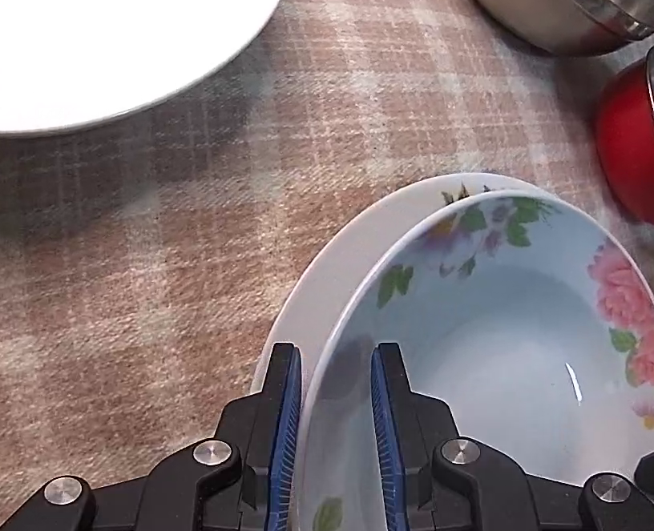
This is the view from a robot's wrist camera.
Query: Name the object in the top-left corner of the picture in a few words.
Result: a plain white dish
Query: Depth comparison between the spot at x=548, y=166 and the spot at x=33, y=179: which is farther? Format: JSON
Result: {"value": "spot at x=548, y=166"}
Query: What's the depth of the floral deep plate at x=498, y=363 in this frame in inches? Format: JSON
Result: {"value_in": 6.9}
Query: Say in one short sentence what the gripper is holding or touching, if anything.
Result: The open jaws are on either side of a floral bowl's rim, but they don't appear to be gripping it.
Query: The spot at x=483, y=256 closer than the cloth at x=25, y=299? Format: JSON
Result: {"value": false}
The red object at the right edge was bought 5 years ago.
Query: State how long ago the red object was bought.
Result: 5 years ago
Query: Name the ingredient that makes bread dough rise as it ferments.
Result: yeast
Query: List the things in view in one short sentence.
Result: There is a floral bowl on a plate, a white dish, a shiny metal container, a rounded red object, a plaid cloth and a black gripper with blue pads.
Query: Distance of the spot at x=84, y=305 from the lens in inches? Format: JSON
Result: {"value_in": 5.3}
